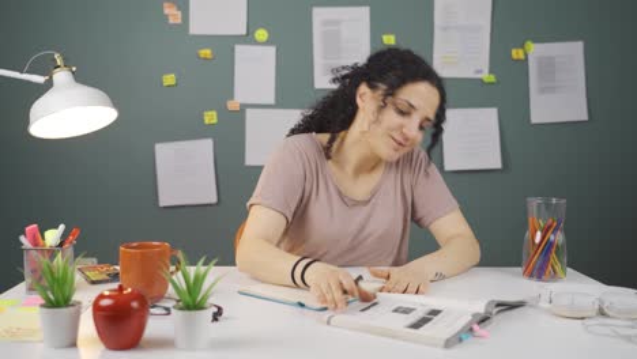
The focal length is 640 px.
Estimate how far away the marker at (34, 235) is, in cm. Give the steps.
Edges: (29, 224), (37, 247)
Physical size across the view ≈ 4.9 cm
Apparent size = √((37 − 29)² + (247 − 224)²) = 24 px
Depth = focal length × physical size / apparent size = 640 × 4.9 / 24 = 130.7 cm
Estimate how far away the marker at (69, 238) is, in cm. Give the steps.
Edges: (79, 228), (63, 247)
Physical size across the view ≈ 5.4 cm
Apparent size = √((79 − 63)² + (247 − 228)²) = 25 px
Depth = focal length × physical size / apparent size = 640 × 5.4 / 25 = 138.2 cm
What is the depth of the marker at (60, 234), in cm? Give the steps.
Edges: (63, 223), (54, 246)
Physical size across the view ≈ 5.2 cm
Apparent size = √((63 − 54)² + (246 − 223)²) = 25 px
Depth = focal length × physical size / apparent size = 640 × 5.2 / 25 = 133.1 cm
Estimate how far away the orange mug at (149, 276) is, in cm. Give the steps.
Edges: (150, 241), (150, 303)
Physical size across the view ≈ 11.7 cm
Apparent size = 303 − 241 = 62 px
Depth = focal length × physical size / apparent size = 640 × 11.7 / 62 = 120.8 cm
